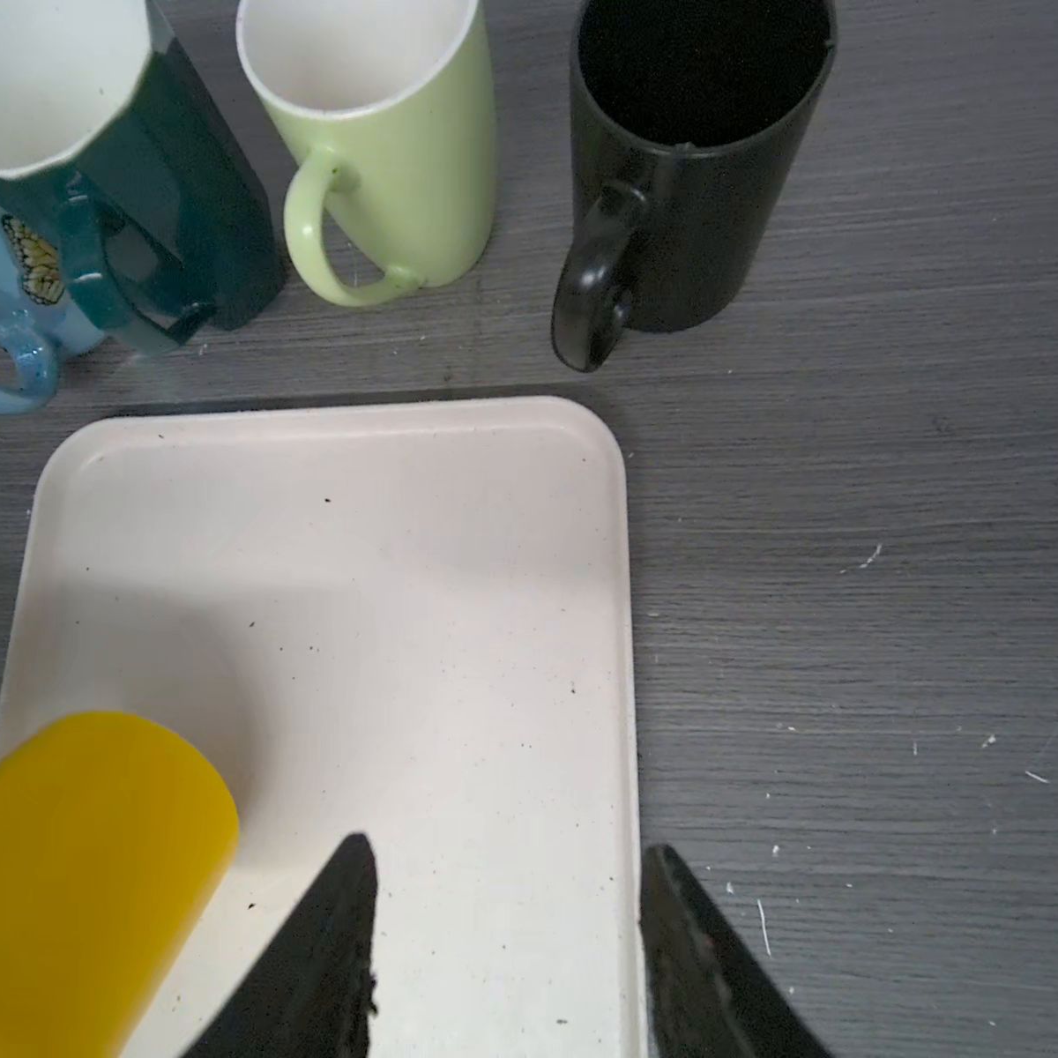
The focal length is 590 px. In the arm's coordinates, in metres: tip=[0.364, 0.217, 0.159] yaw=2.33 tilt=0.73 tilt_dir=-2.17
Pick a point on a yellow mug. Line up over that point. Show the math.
Yellow mug: pixel (2, 942)
Where the gripper would land: (570, 766)
Gap right in the image ≈ -0.131 m
Gap up in the image ≈ -0.027 m
Image right, in the arm's axes = (cos(yaw), sin(yaw)) = (cos(2.33), sin(2.33)) = (-0.688, 0.725)
Image up, in the arm's axes = (-sin(yaw), cos(yaw)) = (-0.725, -0.688)
Move = gap right × image right + gap up × image up = -0.131 × (-0.688, 0.725) + (-0.027) × (-0.725, -0.688) = (0.110, -0.076) m
Target = tip + move = (0.364, 0.217) + (0.110, -0.076) = (0.474, 0.141) m
Distance to move = √(0.110² + (-0.076)²) = 0.134 m
Lined up already (within 0.02 m)? 0.134 ≥ 0.02, so no
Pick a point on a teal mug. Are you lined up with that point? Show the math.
Teal mug: pixel (72, 115)
Where the gripper would land: (570, 766)
Gap right in the image ≈ -0.179 m
Gap up in the image ≈ 0.233 m
Image right, in the arm's axes = (cos(yaw), sin(yaw)) = (cos(2.33), sin(2.33)) = (-0.688, 0.725)
Image up, in the arm's axes = (-sin(yaw), cos(yaw)) = (-0.725, -0.688)
Move = gap right × image right + gap up × image up = -0.179 × (-0.688, 0.725) + 0.233 × (-0.725, -0.688) = (-0.046, -0.290) m
Target = tip + move = (0.364, 0.217) + (-0.046, -0.290) = (0.318, -0.073) m
Distance to move = √((-0.046)² + (-0.290)²) = 0.294 m
Lined up (within 0.02 m)? 0.294 ≥ 0.02, so no
